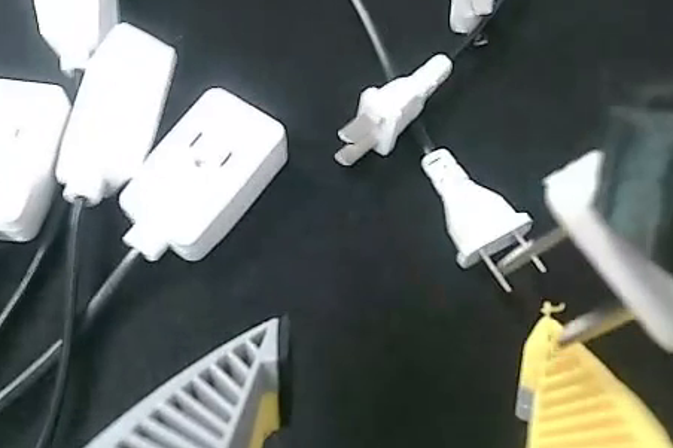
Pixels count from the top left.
### Longest side of the white plug at [212, 165] — how long, in millimetres?
The longest measurement of the white plug at [212, 165] is around 57 mm.

### Can you estimate how wide the white plug at [212, 165] actually is, in millimetres?
The span of the white plug at [212, 165] from edge to edge is 33 mm.

### I want to know how far the white plug at [212, 165] is from the camera. (Unit: millimetres)
In camera coordinates, the white plug at [212, 165] has a depth of 206 mm.

